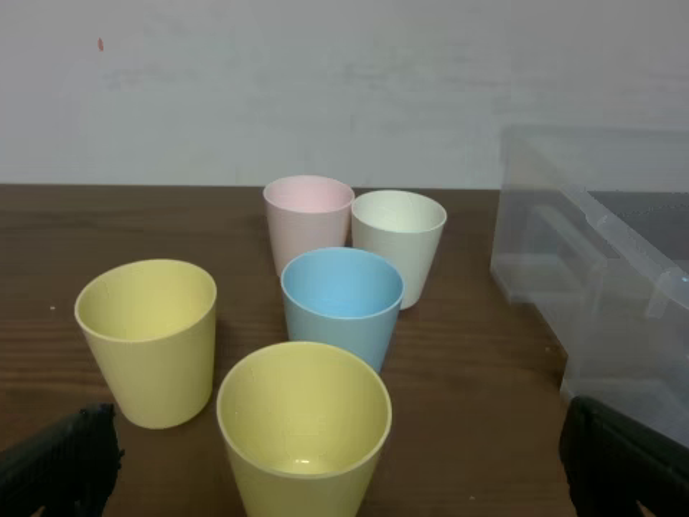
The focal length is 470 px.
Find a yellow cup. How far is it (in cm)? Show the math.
Location: (147, 303)
Endpoints: (145, 260), (145, 427)
Apparent size = 427 - 260 = 167 px
Real size ~ 10.1 cm
Depth = focal length * real size / apparent size = 470 * 10.1 / 167 = 28.4 cm
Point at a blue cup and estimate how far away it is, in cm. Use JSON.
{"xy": [342, 282], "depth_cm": 32.1}
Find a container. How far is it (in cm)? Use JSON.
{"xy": [653, 329], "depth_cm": 24.6}
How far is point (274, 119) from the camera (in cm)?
55.4
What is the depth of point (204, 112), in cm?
54.6
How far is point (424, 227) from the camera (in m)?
0.390
